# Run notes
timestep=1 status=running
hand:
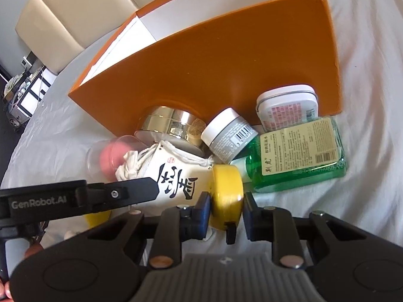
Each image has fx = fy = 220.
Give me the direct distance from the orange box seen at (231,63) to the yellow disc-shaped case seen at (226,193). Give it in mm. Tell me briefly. About 92 mm.
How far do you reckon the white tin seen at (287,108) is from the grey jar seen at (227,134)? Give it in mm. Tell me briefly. Around 50 mm.
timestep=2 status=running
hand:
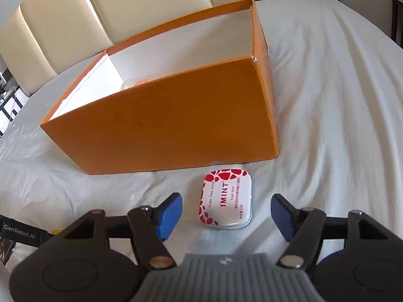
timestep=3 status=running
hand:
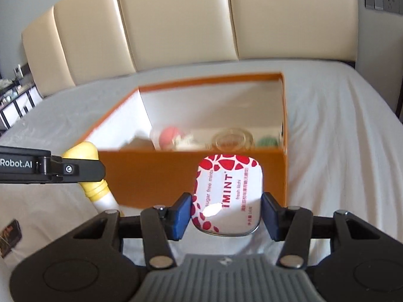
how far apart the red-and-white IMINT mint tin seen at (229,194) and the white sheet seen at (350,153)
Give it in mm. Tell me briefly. 282 mm or so.
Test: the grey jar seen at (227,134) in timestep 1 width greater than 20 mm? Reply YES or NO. YES.
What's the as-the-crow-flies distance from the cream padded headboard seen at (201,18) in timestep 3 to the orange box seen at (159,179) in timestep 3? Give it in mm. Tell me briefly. approx 688 mm
